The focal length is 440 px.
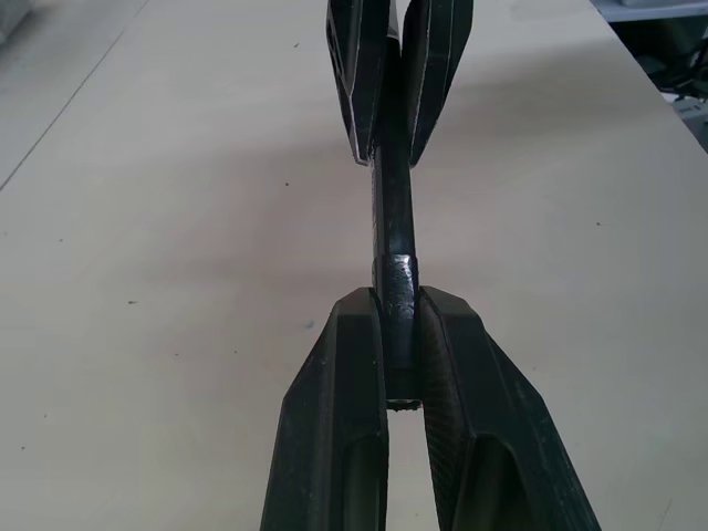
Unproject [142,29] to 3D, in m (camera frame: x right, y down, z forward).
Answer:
(-0.193, -0.217, 0.394)

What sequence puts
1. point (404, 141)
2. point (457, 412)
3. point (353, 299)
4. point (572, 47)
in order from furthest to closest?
1. point (572, 47)
2. point (404, 141)
3. point (353, 299)
4. point (457, 412)

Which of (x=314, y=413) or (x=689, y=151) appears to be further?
(x=689, y=151)

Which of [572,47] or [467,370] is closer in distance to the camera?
[467,370]

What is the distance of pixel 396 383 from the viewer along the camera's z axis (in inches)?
3.39

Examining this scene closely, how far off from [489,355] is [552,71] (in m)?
0.264

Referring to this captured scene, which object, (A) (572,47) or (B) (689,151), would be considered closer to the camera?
(B) (689,151)

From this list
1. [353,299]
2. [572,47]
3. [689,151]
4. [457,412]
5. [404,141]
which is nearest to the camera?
[457,412]

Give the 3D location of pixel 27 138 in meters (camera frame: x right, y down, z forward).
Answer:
(-0.220, -0.087, 0.292)

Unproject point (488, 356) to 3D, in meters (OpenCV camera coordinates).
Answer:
(0.021, 0.014, 0.069)

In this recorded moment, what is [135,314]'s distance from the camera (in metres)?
0.183

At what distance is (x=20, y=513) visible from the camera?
139 millimetres

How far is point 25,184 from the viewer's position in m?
0.259

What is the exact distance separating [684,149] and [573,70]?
0.091 meters

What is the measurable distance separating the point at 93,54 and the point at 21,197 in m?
0.185

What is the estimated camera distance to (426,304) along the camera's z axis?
8.6 cm

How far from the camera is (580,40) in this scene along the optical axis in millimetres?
294

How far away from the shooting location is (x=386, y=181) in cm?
10.7

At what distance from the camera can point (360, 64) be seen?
0.102 m

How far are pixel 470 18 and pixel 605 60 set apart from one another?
0.732 feet

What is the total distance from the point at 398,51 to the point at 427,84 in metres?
0.023

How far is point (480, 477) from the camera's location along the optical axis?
0.200 feet

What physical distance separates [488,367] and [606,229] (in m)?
0.148
